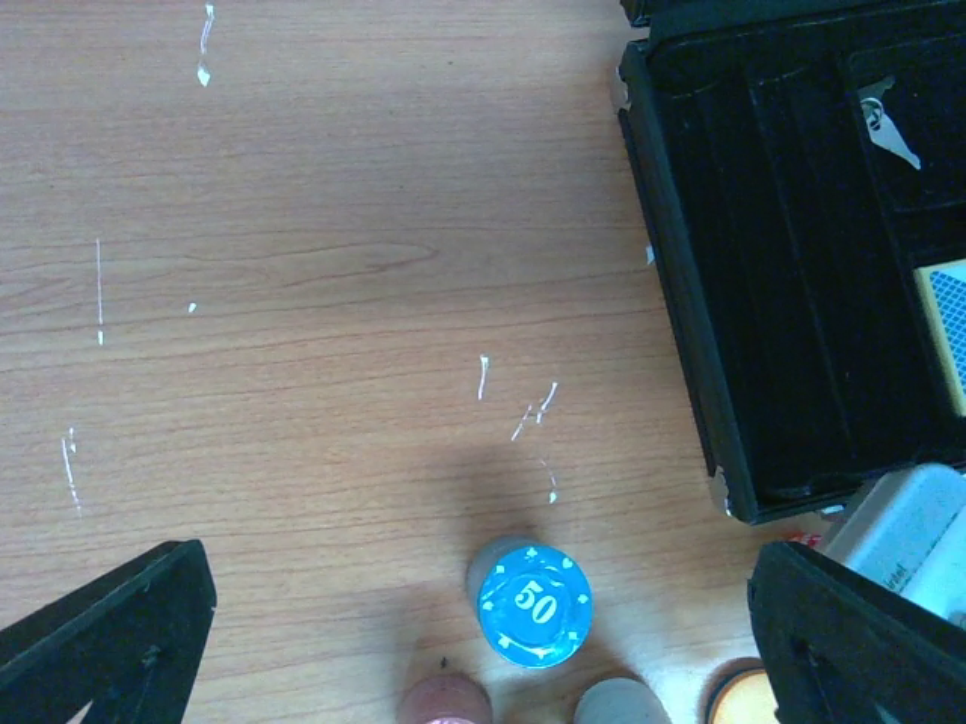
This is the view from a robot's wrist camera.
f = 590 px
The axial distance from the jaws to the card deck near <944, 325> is 16 cm.
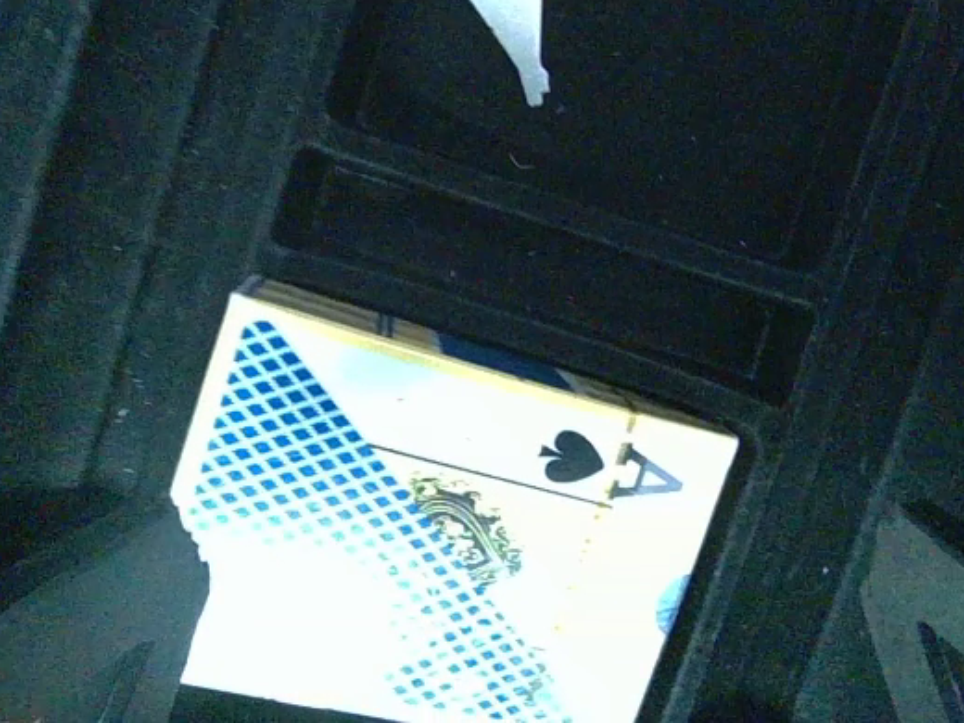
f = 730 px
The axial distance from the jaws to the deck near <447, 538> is 2 cm.
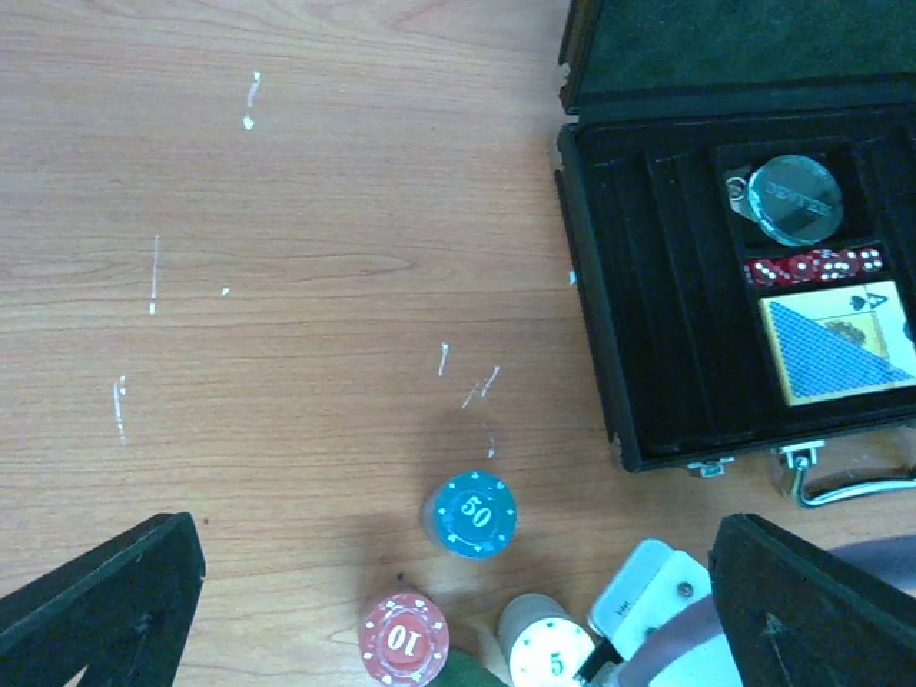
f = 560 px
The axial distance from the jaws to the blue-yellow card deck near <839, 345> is 23 cm.
